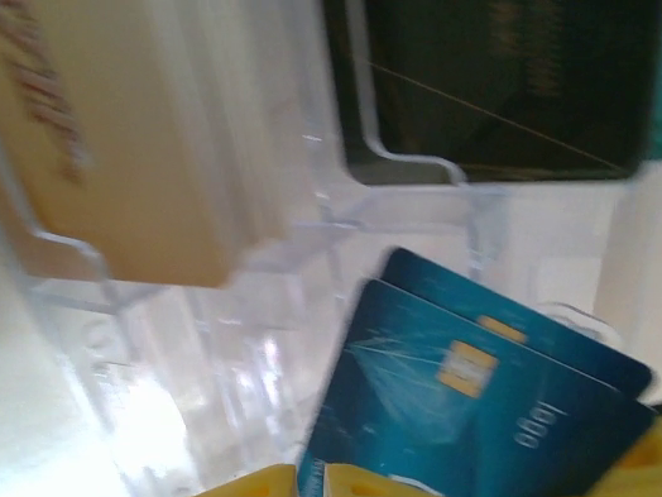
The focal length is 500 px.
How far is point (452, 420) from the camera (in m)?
0.111
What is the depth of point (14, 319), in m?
0.107
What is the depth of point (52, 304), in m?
0.112
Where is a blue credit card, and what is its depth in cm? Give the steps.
Location: (416, 275)
Edge pixels: (388, 262), (648, 385)
Apparent size = sqrt((648 - 388)**2 + (385 - 262)**2) = 288 px
Physical size ~ 5.7 cm
Distance from the camera = focal length * physical size / apparent size = 500 * 5.7 / 288 = 9.9 cm
